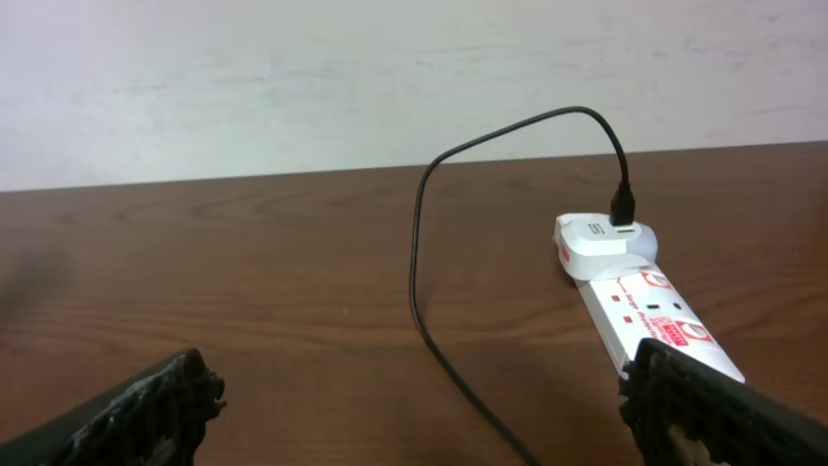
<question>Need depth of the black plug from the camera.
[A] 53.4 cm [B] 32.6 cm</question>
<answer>[B]</answer>
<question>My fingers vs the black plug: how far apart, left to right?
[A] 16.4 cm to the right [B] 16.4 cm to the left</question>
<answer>[A]</answer>
